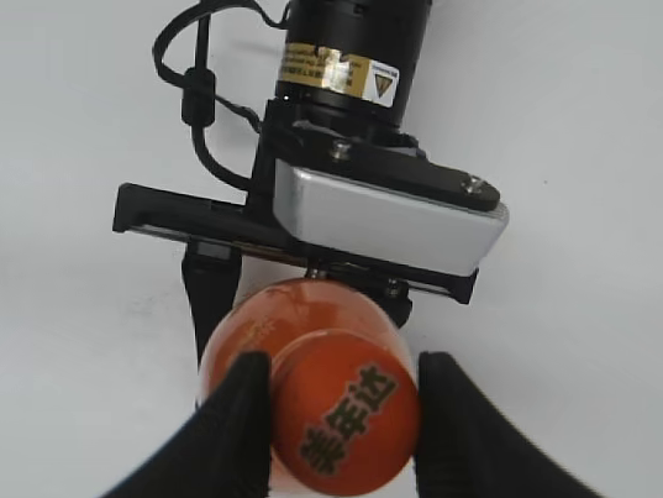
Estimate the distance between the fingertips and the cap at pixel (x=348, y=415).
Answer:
1.3 centimeters.
